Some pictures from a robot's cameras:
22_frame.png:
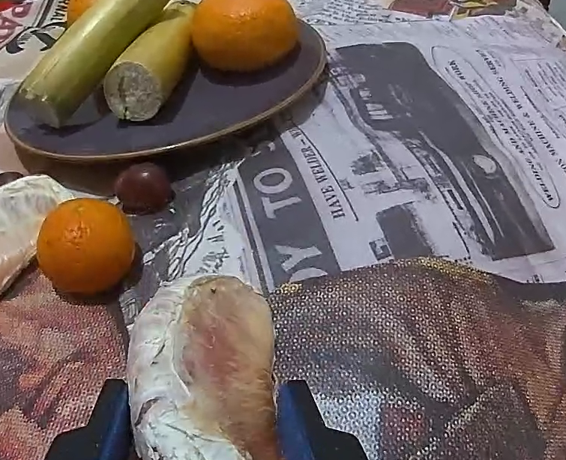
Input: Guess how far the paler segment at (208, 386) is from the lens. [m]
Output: approximately 0.108 meters
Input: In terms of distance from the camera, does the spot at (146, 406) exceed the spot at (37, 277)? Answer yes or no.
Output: no
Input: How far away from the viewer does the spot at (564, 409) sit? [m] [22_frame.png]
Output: approximately 0.140 meters
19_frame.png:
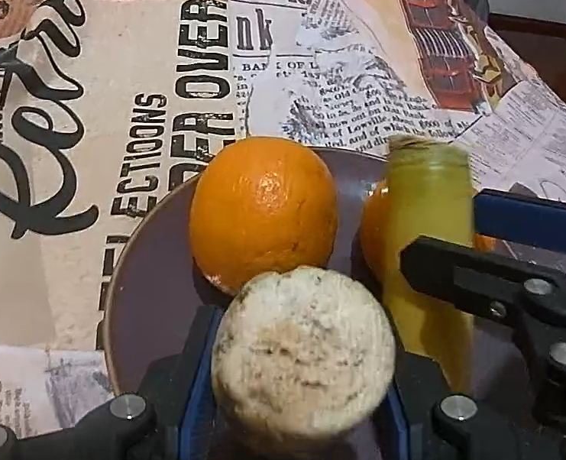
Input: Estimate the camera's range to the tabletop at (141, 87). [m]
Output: approximately 0.323 meters
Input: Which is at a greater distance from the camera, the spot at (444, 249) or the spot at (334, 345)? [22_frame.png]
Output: the spot at (444, 249)
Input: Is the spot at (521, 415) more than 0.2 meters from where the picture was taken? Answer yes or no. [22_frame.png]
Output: no
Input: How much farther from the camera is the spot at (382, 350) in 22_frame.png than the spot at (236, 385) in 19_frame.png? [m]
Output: 0.043 meters
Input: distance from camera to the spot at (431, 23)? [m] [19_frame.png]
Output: approximately 0.430 meters
